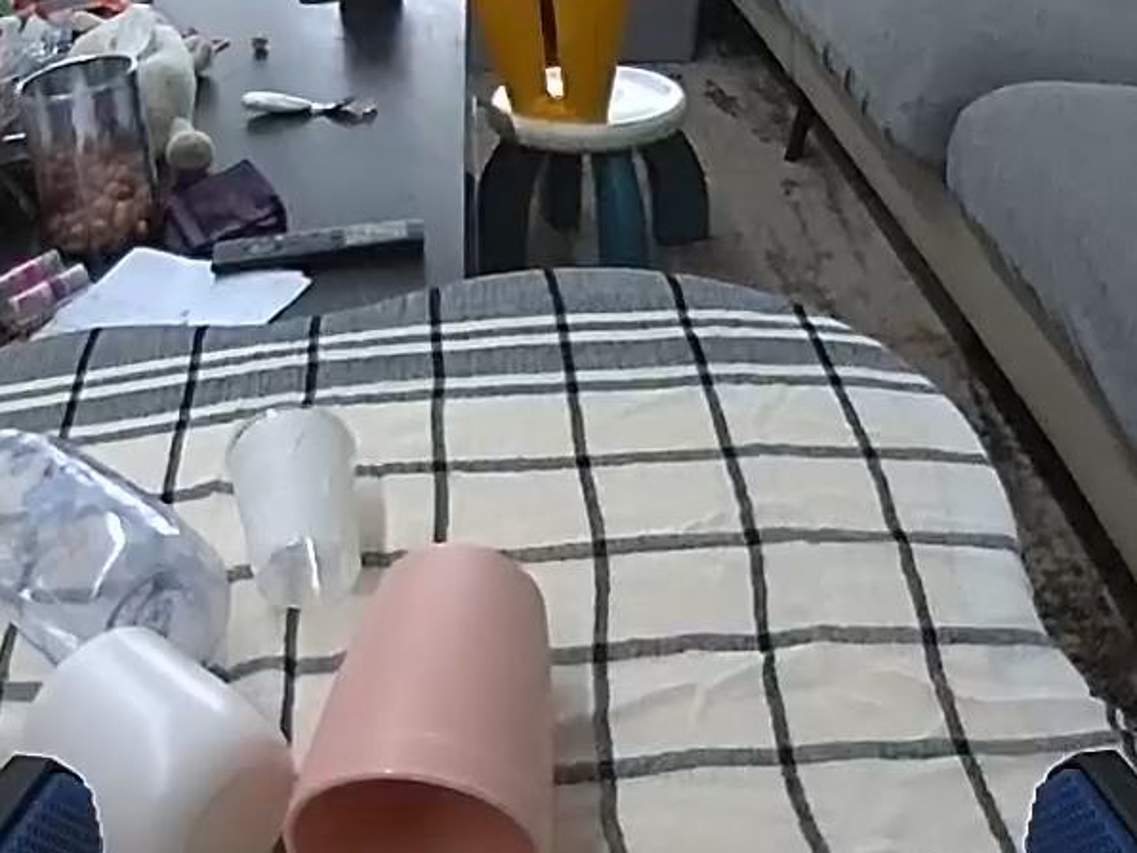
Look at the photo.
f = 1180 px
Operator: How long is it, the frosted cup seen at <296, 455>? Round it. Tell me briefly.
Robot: About 8 cm, I think.
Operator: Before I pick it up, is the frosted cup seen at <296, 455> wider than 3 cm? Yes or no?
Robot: yes
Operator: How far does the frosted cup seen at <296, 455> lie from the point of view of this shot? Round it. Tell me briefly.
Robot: Roughly 44 cm.
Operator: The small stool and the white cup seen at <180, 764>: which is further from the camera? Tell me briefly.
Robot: The small stool sits farther back.
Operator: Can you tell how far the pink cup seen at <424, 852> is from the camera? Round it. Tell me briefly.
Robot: The depth is 33 cm.
